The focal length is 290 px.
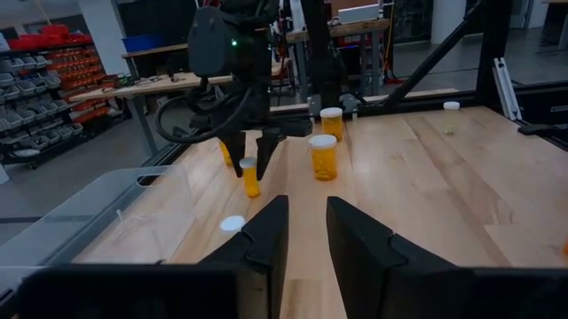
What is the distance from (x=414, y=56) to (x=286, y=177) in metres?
4.420

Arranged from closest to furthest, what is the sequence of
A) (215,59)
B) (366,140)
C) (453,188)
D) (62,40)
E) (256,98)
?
(215,59) < (256,98) < (453,188) < (366,140) < (62,40)

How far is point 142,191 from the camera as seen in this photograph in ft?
1.709

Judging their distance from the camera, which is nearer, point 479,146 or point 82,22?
point 479,146

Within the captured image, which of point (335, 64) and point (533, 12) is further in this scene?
point (533, 12)

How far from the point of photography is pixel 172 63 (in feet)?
9.041

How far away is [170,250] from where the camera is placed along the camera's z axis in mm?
371

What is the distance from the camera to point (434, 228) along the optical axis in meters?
0.343

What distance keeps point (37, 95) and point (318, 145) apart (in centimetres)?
425.4

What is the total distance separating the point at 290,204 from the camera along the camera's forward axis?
43.1 centimetres

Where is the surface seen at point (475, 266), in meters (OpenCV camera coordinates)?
(0.192, 0.105, 0.288)

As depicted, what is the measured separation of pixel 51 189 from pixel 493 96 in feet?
11.086

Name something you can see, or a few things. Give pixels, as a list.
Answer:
- table (288, 189)

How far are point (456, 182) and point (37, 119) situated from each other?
4.320m

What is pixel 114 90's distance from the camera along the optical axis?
237.3cm

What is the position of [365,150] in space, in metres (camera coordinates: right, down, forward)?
(0.156, -0.024, 0.566)

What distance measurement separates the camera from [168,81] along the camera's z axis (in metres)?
2.352

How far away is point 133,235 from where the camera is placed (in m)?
0.409
